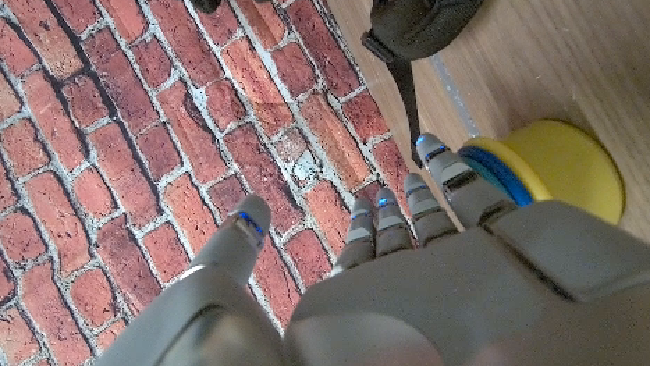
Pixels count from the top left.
Depth estimate for point (244, 29), please. [mm]
574
Please give distance of point (194, 195) from point (273, 125). [mm]
180
what is distance of point (320, 253) to the camera
[mm]
541
What depth would a depth sensor at the camera report for point (194, 195), in mm?
566
What's the distance to point (152, 114) from the camera position, in mm?
585
